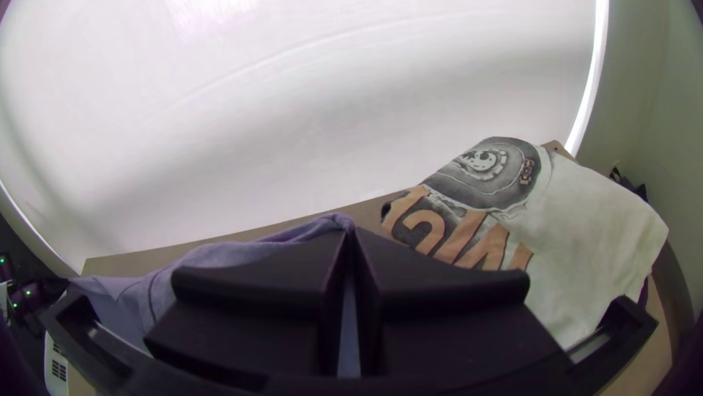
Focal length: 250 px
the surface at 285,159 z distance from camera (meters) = 0.365
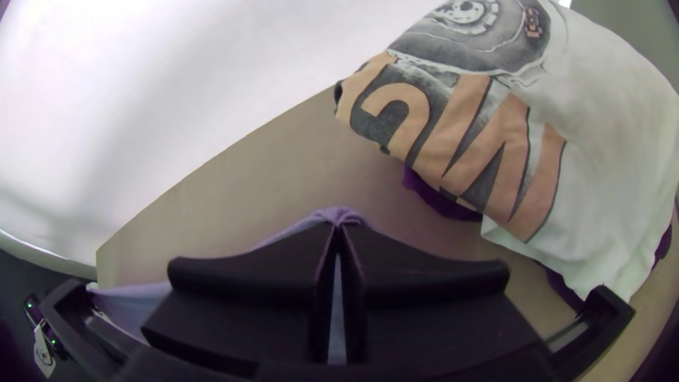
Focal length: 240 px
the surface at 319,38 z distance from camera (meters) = 0.271
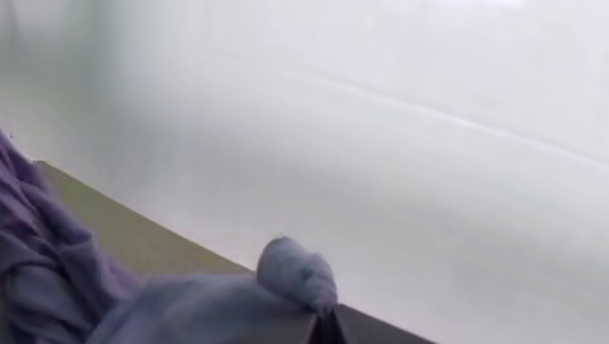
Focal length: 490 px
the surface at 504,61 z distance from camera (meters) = 0.395
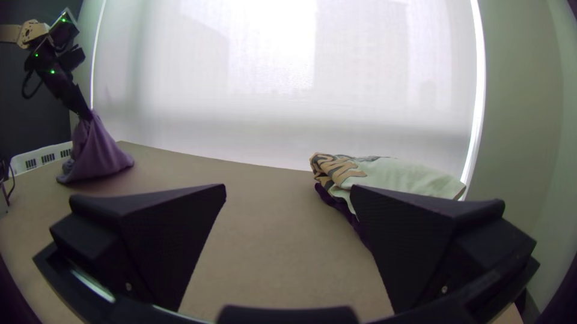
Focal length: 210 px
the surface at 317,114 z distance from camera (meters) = 0.613
